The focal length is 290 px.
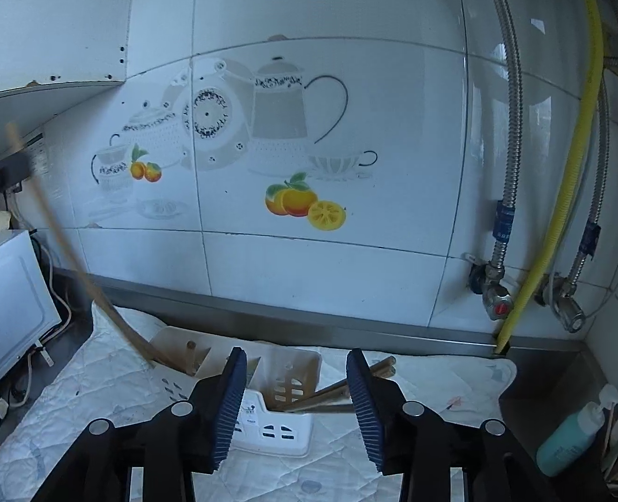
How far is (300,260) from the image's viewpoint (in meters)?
0.376

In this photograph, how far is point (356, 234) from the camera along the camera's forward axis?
0.345 metres

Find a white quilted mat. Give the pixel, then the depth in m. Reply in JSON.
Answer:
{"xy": [295, 489], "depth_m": 0.250}

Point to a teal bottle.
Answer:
(570, 437)

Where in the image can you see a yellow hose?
(570, 190)

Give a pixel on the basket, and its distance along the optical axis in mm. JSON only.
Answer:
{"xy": [277, 428], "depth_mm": 267}

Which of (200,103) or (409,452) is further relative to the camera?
(200,103)

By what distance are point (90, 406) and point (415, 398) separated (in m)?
0.519

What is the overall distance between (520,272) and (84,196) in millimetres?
721

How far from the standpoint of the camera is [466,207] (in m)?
0.301

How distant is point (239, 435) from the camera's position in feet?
0.926

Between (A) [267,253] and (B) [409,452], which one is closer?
(B) [409,452]

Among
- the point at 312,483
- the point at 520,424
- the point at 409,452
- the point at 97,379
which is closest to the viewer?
the point at 409,452

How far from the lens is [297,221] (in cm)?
35.5

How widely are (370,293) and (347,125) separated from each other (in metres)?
0.214

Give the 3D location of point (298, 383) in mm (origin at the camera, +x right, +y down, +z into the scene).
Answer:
(-11, 144, 291)

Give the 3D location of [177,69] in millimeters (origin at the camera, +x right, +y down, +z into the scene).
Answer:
(-168, -250, 298)

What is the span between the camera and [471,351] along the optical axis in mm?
342

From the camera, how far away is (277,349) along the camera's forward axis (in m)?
0.295

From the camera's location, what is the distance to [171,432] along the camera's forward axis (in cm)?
5.9

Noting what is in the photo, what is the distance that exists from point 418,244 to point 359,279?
0.296 feet
